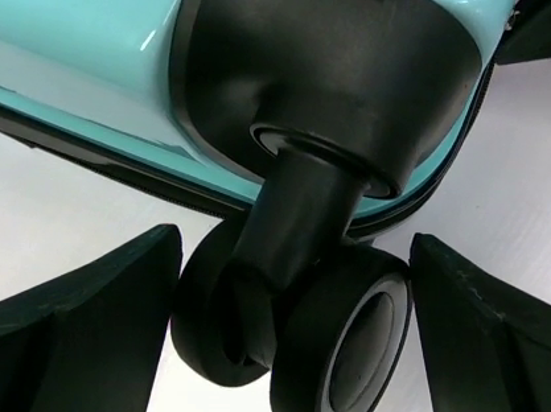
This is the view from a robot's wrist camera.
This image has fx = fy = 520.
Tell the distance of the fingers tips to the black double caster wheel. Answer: Roughly 38 mm.
